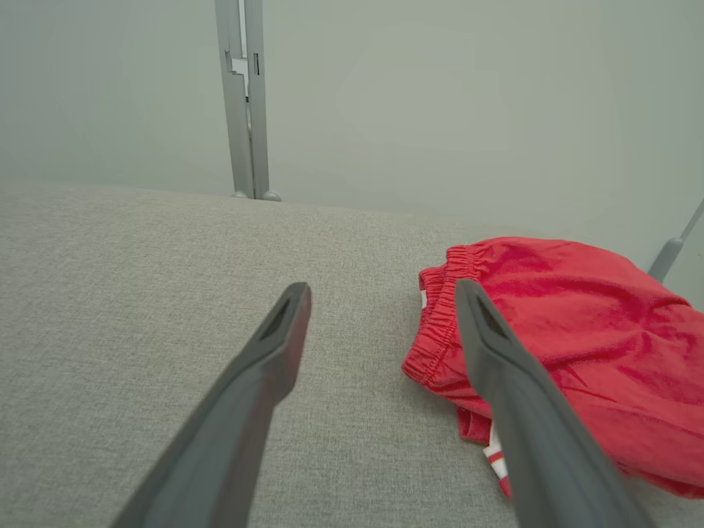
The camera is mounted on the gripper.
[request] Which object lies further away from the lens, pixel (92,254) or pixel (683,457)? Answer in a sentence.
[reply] Comparing pixel (92,254) with pixel (683,457), the object at greater depth is pixel (92,254).
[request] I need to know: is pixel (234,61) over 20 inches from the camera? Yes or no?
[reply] Yes
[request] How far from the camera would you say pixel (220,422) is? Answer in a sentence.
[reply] The distance between the lens and pixel (220,422) is 2.6 inches.
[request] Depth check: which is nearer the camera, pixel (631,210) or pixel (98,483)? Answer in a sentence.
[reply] Of pixel (98,483) and pixel (631,210), the one nearer the lens is pixel (98,483).
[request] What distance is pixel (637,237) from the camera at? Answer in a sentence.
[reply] The depth of pixel (637,237) is 30.7 inches.
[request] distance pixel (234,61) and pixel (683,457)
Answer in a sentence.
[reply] Pixel (683,457) lies at a distance from pixel (234,61) of about 29.7 inches.
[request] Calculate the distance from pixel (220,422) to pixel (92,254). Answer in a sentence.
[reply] The Euclidean distance from pixel (220,422) to pixel (92,254) measures 12.4 inches.
